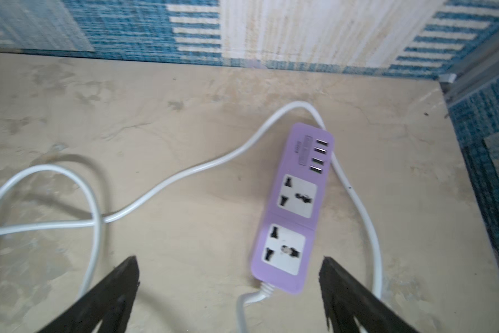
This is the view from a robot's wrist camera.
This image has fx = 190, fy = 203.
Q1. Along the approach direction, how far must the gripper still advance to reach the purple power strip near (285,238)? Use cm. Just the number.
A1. 6.9

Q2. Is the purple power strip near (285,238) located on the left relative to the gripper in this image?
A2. no

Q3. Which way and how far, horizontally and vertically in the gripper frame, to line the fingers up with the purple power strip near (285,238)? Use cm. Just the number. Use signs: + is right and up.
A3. 5.2, -5.1

